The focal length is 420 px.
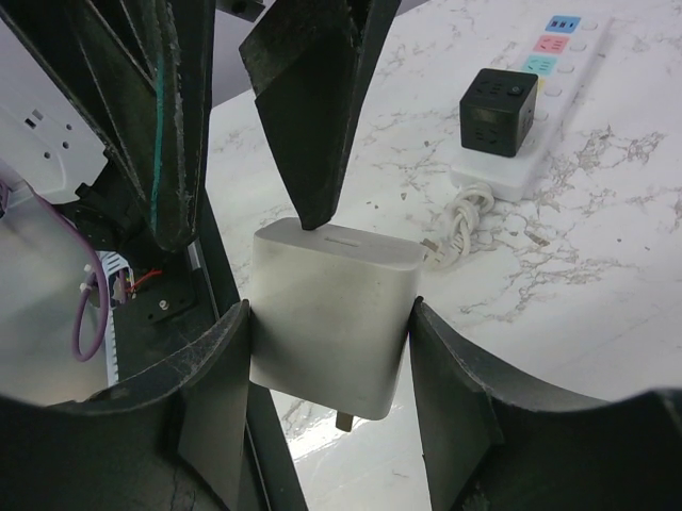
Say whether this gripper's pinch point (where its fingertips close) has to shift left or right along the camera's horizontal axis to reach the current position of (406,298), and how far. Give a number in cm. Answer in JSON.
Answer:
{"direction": "right", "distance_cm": 2.2}

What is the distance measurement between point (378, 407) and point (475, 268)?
0.299m

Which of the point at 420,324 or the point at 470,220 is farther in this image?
the point at 470,220

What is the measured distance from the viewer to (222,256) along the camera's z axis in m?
0.504

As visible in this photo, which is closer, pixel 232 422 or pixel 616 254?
pixel 232 422

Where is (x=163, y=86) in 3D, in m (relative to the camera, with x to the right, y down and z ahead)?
(-0.037, -0.036, 0.087)

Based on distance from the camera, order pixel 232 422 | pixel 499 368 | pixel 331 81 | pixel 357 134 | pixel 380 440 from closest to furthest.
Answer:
pixel 499 368 < pixel 232 422 < pixel 331 81 < pixel 380 440 < pixel 357 134

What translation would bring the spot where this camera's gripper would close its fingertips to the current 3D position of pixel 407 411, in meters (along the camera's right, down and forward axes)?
(0.060, 0.111, 0.205)

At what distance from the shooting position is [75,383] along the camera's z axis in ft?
1.490

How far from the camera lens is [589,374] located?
33.3cm

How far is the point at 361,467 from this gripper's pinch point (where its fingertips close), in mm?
244

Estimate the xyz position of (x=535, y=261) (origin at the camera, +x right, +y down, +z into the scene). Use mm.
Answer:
(187, 5, 396)

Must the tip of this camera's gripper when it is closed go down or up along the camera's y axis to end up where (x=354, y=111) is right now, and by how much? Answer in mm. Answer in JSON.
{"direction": "up", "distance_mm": 66}

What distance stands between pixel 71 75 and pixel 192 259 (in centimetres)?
42.4

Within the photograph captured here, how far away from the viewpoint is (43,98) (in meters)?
0.342

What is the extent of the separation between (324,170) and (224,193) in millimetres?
454

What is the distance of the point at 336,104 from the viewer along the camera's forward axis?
0.427 feet

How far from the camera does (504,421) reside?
0.198ft

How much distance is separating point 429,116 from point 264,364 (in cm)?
47.2

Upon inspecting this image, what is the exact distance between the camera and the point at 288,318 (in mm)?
134

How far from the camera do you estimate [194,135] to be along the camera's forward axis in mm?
91

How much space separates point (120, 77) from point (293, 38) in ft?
0.204

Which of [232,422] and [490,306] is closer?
[232,422]

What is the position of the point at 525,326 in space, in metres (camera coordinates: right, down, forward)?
(0.165, 0.062, 0.366)

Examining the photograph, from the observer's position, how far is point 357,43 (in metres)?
0.123

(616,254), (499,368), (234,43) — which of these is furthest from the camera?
(234,43)

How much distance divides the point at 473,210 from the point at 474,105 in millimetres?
101
